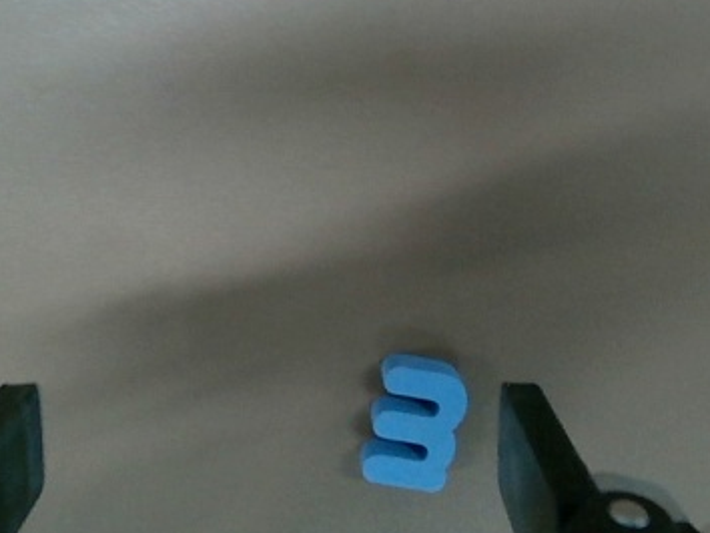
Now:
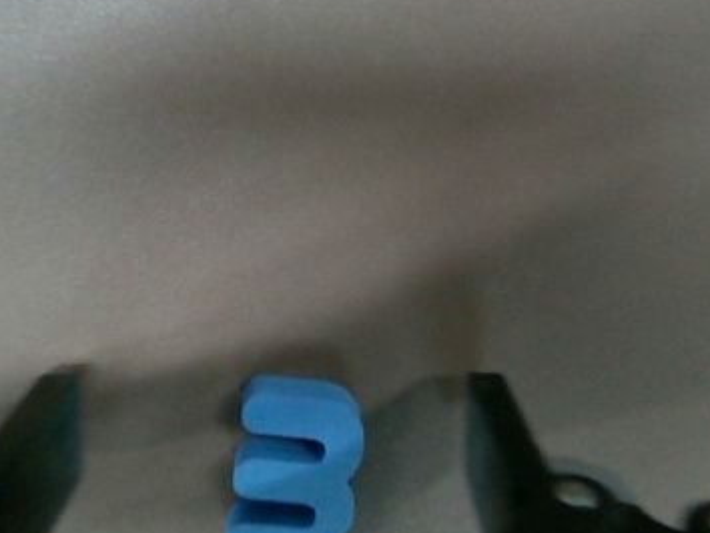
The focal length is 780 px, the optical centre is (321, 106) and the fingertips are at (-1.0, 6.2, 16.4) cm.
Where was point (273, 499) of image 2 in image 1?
[400, 440]
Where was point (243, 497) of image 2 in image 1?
[379, 437]
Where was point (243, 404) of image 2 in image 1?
[384, 373]
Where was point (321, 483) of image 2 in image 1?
[434, 431]
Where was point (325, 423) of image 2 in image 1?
[441, 390]
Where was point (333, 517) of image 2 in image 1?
[440, 455]
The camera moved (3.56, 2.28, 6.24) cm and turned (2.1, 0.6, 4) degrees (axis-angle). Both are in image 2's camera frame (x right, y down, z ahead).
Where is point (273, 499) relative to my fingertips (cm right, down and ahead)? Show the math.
Same point in image 1: (400, 440)
Lens distortion: small
Corrected for the turn = (400, 440) rotated by (-2.1, -0.6, -4) degrees = (417, 468)
Disparity in x = 417 - 273 = 144 px
Pixels from centre = 417 - 321 = 96 px
Depth = (focal length * move right - pixels from centre * move ahead) / disparity = (780 * 3.56 - 96 * 6.24) / 144 = (2776.8 - 599.04) / 144 = 2177.76 / 144 = 15.1 cm
Right of the camera = (x - centre x) * depth / focal length = (273 - 321) * 15.1 / 780 = -0.9 cm
Down from the camera = (y - centre y) * depth / focal length = (499 - 106) * 15.1 / 780 = 7.6 cm
Offset = (right, down, depth) - fingertips = (-0.9, 7.6, 15.1) - (-1.0, 6.2, 16.4) = (0.1, 1.4, -1.3) cm
Between the fingers? maybe
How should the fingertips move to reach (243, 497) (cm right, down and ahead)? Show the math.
Same point in image 1: (379, 437)
Lens distortion: small
Corrected for the turn = (379, 437) rotated by (-2.1, -0.6, -4) degrees = (396, 466)
Disparity in x = 396 - 243 = 153 px
Pixels from centre = 396 - 321 = 75 px
Depth = (focal length * move right - pixels from centre * move ahead) / disparity = (780 * 3.56 - 75 * 6.24) / 153 = (2776.8 - 468) / 153 = 2308.8 / 153 = 15.1 cm
Right of the camera = (x - centre x) * depth / focal length = (243 - 321) * 15.1 / 780 = -1.5 cm
Down from the camera = (y - centre y) * depth / focal length = (497 - 106) * 15.1 / 780 = 7.6 cm
Offset = (right, down, depth) - fingertips = (-1.5, 7.6, 15.1) - (-1.0, 6.2, 16.4) = (-0.5, 1.4, -1.3) cm
Between the fingers? maybe
